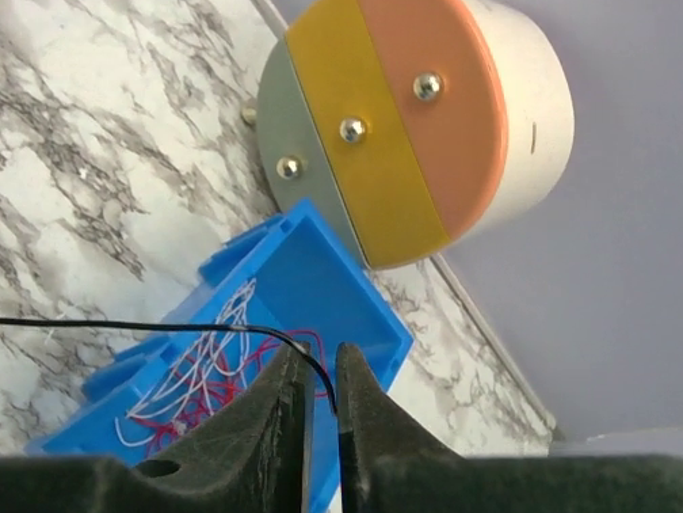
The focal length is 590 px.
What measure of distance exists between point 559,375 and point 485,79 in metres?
0.532

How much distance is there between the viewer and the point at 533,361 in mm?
818

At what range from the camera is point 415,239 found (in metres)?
0.475

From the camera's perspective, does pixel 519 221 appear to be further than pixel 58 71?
Yes

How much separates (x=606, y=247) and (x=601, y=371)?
7.80 inches

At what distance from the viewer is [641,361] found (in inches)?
29.12

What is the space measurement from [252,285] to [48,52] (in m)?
0.243

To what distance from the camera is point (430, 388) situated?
670 millimetres

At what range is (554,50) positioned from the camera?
1.907 feet

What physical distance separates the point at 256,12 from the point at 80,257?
361 millimetres

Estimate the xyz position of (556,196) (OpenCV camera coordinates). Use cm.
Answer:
(24.3, -6.8, 66.6)

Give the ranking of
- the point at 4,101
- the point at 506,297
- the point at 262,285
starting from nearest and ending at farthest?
the point at 4,101 → the point at 262,285 → the point at 506,297

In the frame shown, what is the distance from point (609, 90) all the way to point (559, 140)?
0.116 meters

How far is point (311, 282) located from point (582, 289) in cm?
39.6

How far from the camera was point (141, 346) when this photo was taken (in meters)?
0.357

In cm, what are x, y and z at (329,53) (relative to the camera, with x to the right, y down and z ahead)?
(-0.9, -16.6, 48.9)

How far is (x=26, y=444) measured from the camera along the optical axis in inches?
14.42

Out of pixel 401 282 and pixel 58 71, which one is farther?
pixel 401 282

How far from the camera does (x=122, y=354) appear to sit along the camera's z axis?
0.385 metres

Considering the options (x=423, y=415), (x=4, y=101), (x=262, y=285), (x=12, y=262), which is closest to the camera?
(x=12, y=262)

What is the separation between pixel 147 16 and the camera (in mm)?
541

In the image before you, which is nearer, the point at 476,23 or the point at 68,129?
the point at 476,23

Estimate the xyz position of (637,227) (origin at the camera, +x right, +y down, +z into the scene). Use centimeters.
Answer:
(32.6, -3.2, 64.4)
